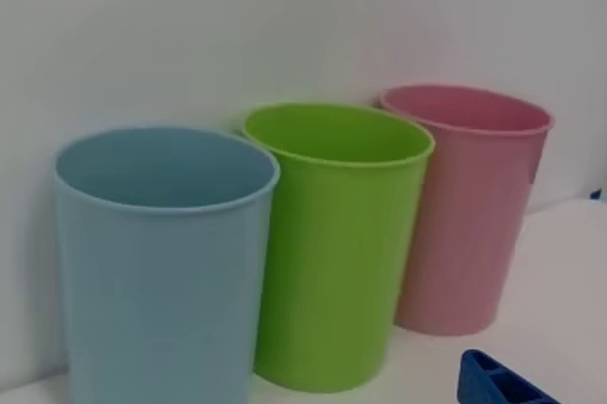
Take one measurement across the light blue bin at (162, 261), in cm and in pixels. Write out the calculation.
Actual span ≈ 14.5 cm
Edge pixels: (62, 296), (260, 296)
Span in pixels = 260 - 62 = 198 px
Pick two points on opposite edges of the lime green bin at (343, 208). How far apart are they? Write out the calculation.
Actual span ≈ 26.4 cm
Edge pixels: (338, 104), (338, 389)
Span in pixels = 389 - 104 = 285 px
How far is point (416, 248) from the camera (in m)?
0.66
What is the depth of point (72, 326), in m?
0.49
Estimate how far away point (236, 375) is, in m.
0.52
